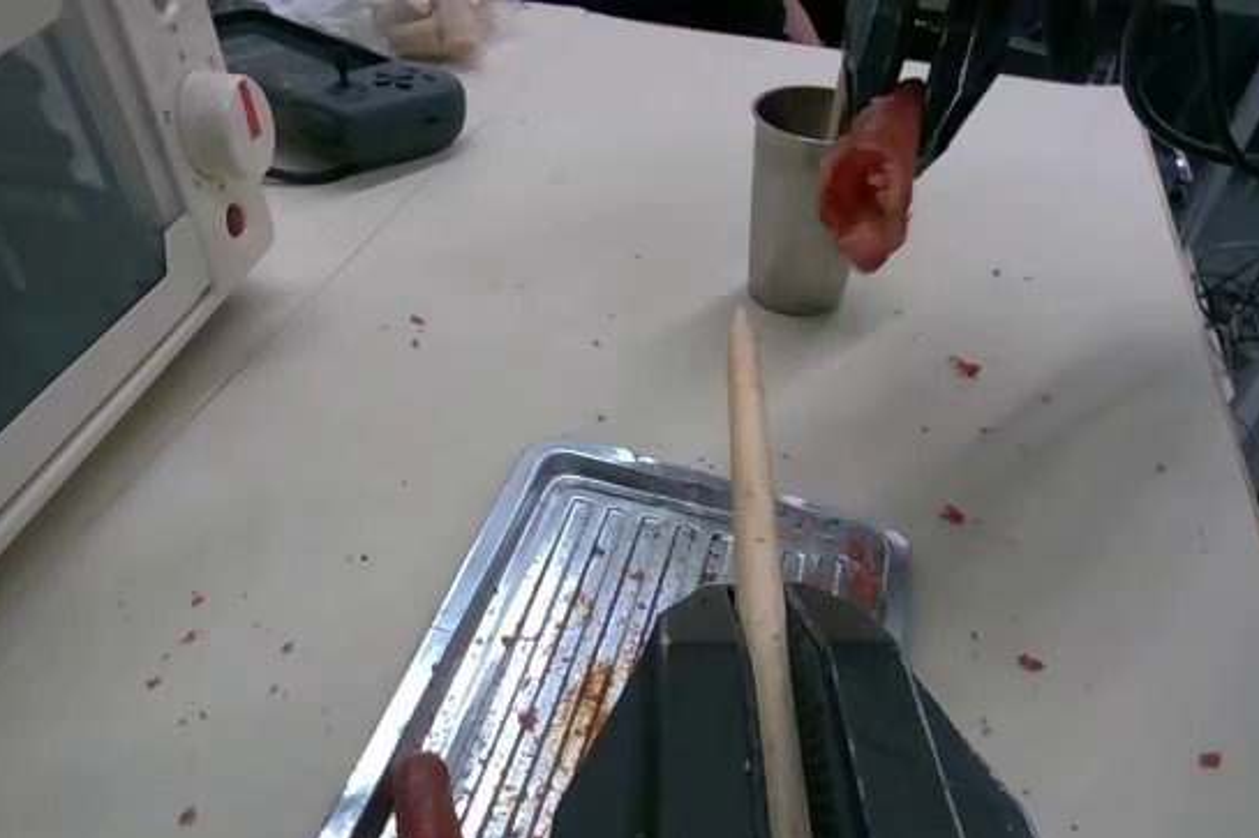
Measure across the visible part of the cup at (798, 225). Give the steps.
Actual size ≈ 9.7 cm
Edge pixels: (798, 86), (798, 315)
Size in pixels = 315 − 86 = 229 px
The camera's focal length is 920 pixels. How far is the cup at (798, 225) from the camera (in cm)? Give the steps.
Distance from the camera = focal length × actual size ÷ size in pixels = 920 × 9.7 ÷ 229 = 39.0 cm
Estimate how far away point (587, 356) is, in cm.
38.9
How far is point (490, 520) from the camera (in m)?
0.307
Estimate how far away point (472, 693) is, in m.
0.261
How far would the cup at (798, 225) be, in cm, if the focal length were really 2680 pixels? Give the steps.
Distance from the camera = focal length × actual size ÷ size in pixels = 2680 × 9.7 ÷ 229 = 113.5 cm
